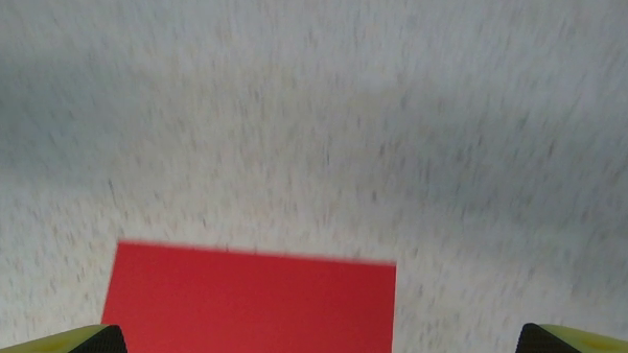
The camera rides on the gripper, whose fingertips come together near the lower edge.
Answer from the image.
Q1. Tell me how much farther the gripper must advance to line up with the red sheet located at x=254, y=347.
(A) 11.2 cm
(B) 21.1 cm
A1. (A) 11.2 cm

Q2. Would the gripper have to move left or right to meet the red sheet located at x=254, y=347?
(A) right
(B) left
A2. (B) left

